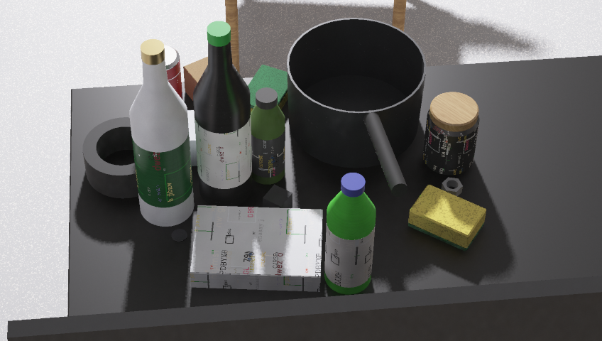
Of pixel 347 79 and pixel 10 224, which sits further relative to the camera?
pixel 10 224

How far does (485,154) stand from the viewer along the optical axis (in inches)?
78.86

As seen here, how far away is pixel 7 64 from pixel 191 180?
1586mm

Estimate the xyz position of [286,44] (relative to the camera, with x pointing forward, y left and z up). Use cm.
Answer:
(339.6, 3.6, 31.2)

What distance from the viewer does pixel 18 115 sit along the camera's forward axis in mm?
3218

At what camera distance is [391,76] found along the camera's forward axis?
2.082 metres

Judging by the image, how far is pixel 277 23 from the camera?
11.317 ft

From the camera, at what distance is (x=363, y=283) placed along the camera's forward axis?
1.820 m

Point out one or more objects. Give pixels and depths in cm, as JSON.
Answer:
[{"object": "bottle", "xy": [223, 125], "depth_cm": 180.6}, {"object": "nut", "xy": [452, 183], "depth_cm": 195.5}]

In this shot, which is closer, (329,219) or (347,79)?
(329,219)

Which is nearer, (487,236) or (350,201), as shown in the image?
(350,201)

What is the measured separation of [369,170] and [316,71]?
0.196m

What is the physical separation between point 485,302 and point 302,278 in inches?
19.57

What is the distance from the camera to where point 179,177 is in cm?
184.2

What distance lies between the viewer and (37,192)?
3.055 meters

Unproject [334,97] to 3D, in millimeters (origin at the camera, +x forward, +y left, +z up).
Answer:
(2075, -51, 110)

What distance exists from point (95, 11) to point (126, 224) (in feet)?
5.452

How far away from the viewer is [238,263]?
5.967 feet
